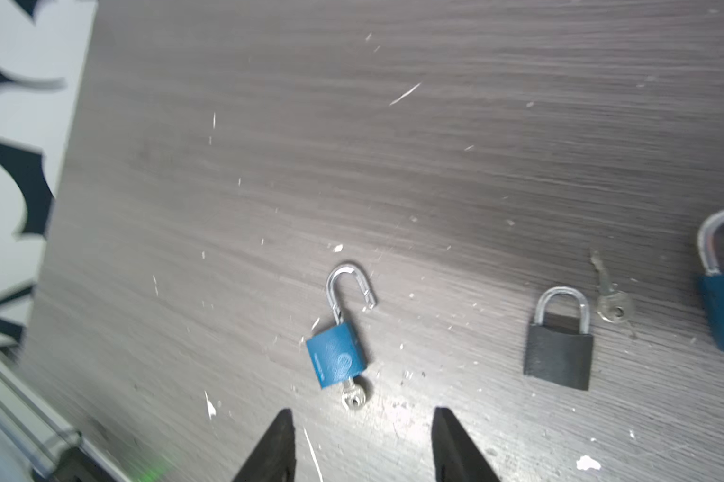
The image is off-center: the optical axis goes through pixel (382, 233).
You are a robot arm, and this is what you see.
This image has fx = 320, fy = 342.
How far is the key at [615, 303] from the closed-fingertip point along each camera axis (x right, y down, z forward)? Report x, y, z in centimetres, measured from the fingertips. (14.0, -1.9, 8.2)
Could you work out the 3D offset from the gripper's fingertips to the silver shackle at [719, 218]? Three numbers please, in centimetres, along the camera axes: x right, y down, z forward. (17.7, -6.2, 6.4)
